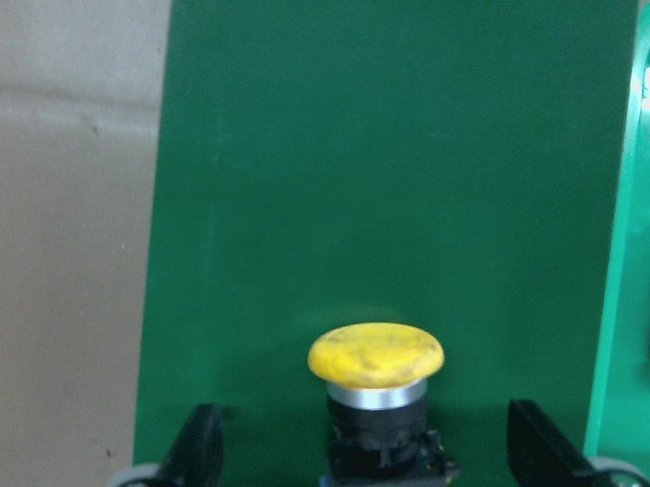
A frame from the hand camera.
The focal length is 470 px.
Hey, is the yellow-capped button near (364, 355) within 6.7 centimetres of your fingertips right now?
yes
